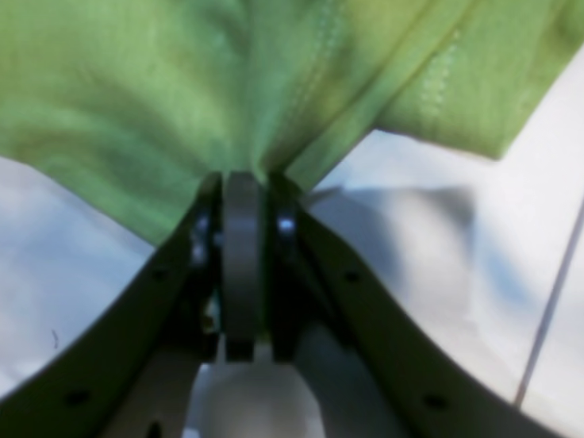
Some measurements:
What's the distance from my viewpoint to the surface at (143, 428)? Use cm. Answer in a sentence.
Answer: It's roughly 6.2 centimeters from the lens.
Report the point-to-point distance between the surface at (79, 194) and the surface at (543, 274). Use cm. Tell me briefly.
Answer: Straight line: 11.7 centimeters.
Report the depth difference of the surface at (227, 430) with respect to the surface at (378, 230). Use cm. Answer in a sentence.
Answer: My estimate is 2.4 centimeters.
